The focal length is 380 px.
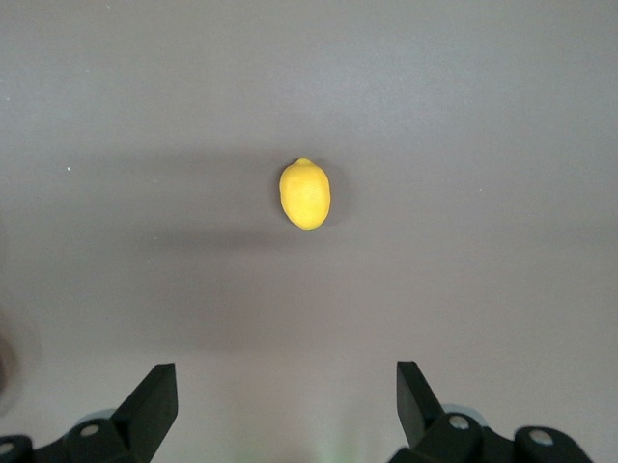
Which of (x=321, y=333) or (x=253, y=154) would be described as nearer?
(x=253, y=154)

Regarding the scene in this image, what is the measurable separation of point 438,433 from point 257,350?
0.511m

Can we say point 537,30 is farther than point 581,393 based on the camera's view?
No

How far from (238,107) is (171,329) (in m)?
0.345

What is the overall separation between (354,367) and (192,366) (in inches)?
10.11

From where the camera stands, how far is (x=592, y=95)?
18.31 inches

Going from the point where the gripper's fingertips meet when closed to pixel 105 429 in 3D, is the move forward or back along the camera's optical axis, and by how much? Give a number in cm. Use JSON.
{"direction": "back", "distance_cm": 6.0}

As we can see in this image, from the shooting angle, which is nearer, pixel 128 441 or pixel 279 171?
pixel 128 441

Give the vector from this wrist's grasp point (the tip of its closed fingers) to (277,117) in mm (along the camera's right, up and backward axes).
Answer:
(-33, 208, -315)

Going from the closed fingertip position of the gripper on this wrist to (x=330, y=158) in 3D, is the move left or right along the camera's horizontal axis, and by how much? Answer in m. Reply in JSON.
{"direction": "right", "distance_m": 0.036}

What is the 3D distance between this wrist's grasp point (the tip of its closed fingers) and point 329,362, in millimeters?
447

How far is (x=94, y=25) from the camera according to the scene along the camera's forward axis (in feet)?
1.474

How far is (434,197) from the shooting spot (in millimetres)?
506

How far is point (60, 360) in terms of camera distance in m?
0.590

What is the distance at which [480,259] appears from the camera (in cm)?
53.2

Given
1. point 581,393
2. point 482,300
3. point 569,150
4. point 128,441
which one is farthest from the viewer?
point 581,393

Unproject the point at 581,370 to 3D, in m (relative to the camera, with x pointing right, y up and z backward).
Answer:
(0.427, -0.218, -0.585)

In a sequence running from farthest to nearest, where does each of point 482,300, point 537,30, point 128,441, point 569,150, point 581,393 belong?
point 581,393
point 482,300
point 569,150
point 537,30
point 128,441

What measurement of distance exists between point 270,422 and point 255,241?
31.8 cm

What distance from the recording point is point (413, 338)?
22.48 inches

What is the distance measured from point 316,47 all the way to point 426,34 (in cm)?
13.4

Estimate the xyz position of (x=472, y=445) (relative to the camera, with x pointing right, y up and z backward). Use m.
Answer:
(0.041, -0.055, -0.095)

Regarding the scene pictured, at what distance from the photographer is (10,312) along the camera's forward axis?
0.566 meters

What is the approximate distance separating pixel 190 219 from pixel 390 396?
42.0 centimetres

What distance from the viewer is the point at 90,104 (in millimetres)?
477

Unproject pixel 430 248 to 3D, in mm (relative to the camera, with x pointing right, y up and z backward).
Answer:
(168, -22, -528)

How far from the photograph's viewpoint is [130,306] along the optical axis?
561 millimetres
